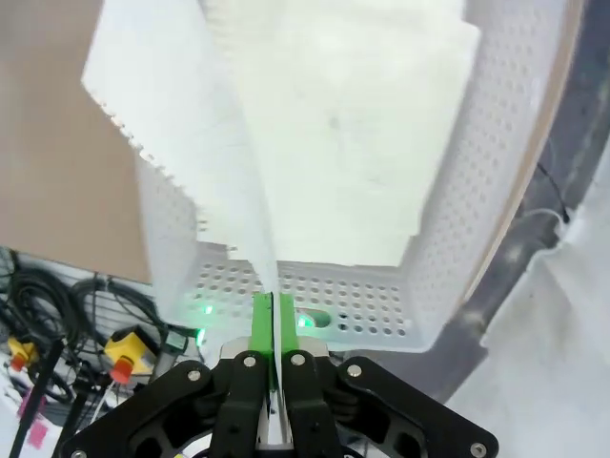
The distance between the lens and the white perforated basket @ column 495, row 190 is 181 millimetres.
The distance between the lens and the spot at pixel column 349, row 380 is 96 millimetres.
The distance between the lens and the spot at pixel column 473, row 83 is 204 millimetres.
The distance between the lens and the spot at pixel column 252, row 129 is 232 millimetres.
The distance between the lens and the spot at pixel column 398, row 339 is 257 millimetres.
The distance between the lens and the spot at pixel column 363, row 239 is 284 millimetres.
